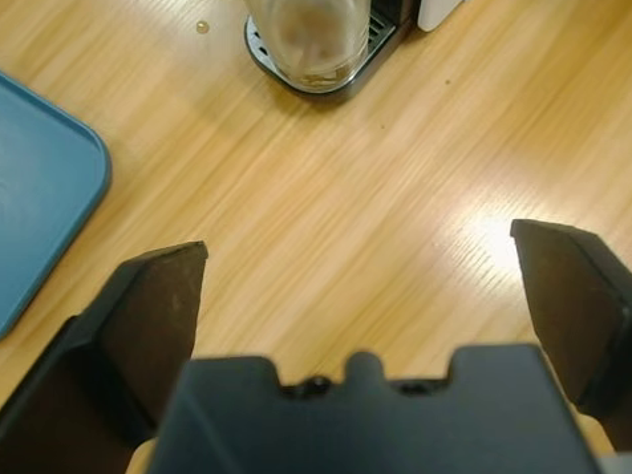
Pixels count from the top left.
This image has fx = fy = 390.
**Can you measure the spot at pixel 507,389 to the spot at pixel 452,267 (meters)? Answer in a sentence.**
The spot at pixel 452,267 lies at a distance from the spot at pixel 507,389 of about 0.216 meters.

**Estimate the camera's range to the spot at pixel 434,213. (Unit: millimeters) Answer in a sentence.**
Relative to the camera, the spot at pixel 434,213 sits at a depth of 263 millimeters.

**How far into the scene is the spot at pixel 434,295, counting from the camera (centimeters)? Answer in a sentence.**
Looking through the camera, the spot at pixel 434,295 is about 25.2 centimeters away.

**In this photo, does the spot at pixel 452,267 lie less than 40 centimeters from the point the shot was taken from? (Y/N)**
Y.

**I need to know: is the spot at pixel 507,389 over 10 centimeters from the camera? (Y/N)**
N.

